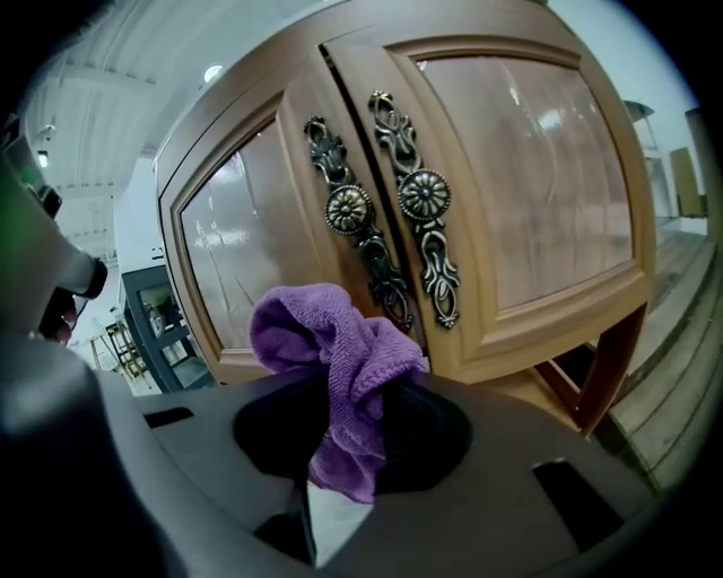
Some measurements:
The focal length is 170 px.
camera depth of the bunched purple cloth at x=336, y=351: 8.0 centimetres
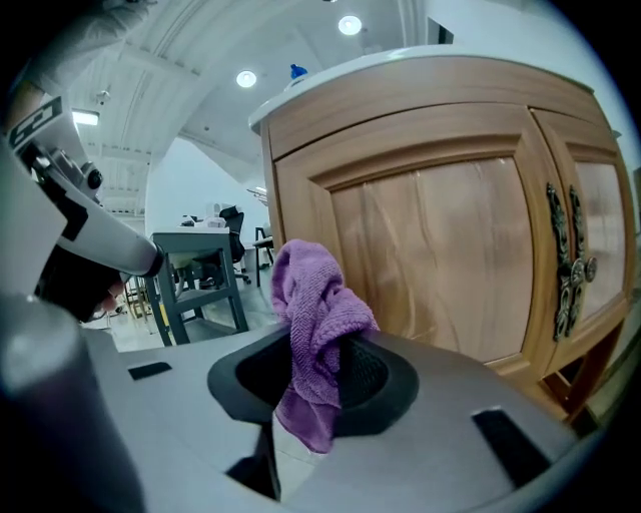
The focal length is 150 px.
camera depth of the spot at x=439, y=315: 9.8 centimetres
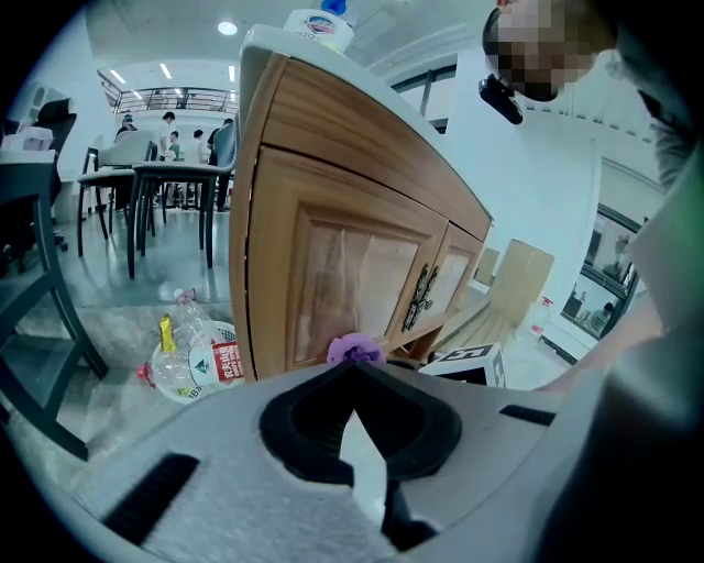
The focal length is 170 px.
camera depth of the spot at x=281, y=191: 10.9 centimetres
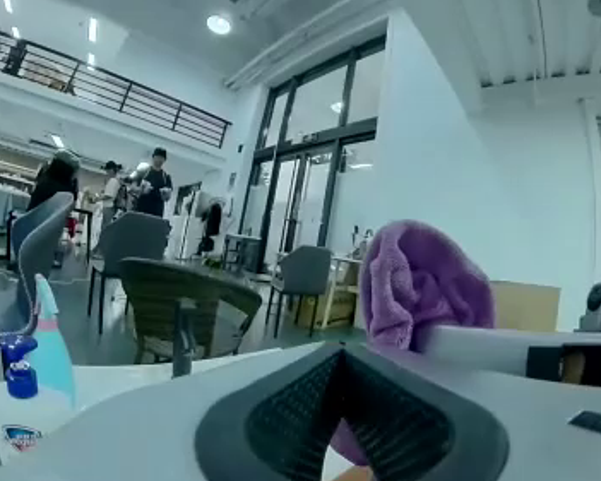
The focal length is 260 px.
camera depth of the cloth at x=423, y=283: 12.7 centimetres
